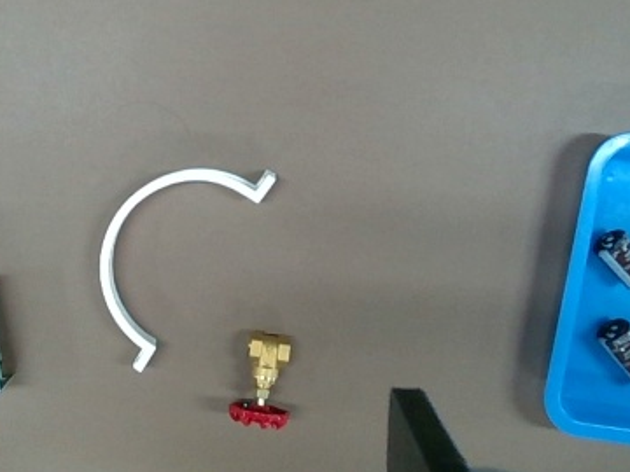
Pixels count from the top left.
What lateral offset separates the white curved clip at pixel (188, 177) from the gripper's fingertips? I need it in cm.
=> left 2.6
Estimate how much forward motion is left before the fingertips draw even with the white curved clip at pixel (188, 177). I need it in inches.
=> 15.4
